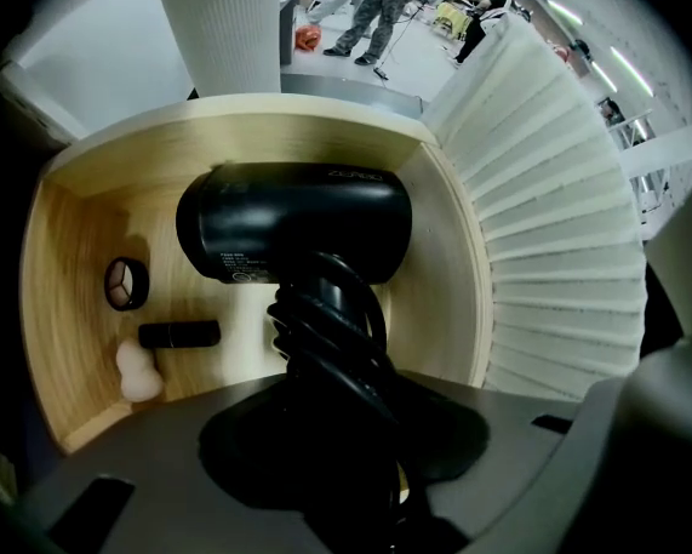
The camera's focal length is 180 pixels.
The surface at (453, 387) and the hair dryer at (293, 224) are 12 centimeters apart.
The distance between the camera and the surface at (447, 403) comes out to 6 centimeters.
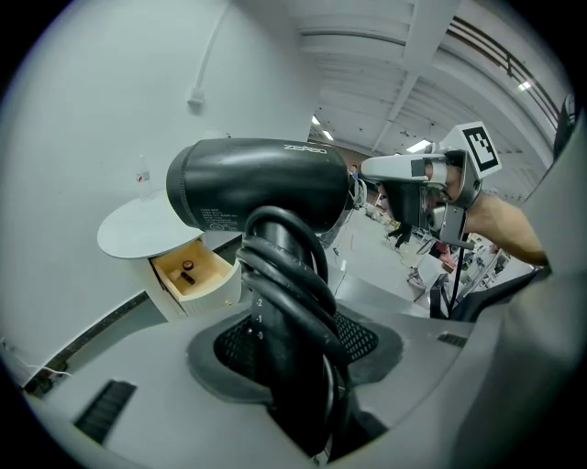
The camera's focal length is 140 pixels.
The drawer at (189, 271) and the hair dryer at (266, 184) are 64 centimeters apart.
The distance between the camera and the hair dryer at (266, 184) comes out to 9 centimeters.
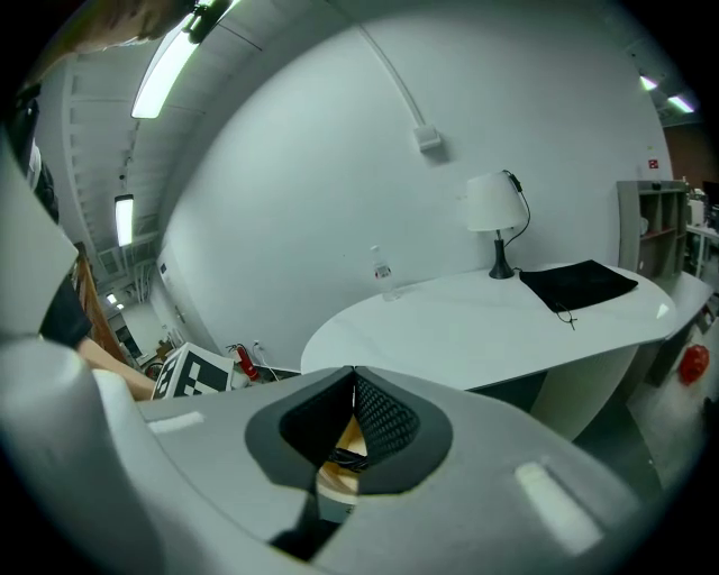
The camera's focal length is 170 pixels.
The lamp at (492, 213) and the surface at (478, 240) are 21 centimeters apart.
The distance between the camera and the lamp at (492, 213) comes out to 40 centimeters.
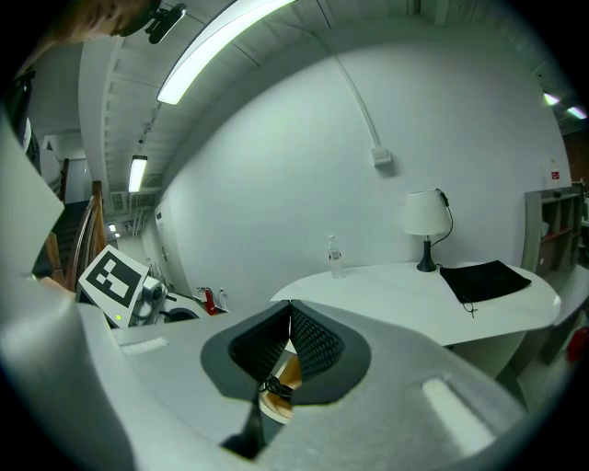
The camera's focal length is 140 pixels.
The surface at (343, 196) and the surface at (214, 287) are 178 centimeters apart.
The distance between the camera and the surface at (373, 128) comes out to 56 centimeters.
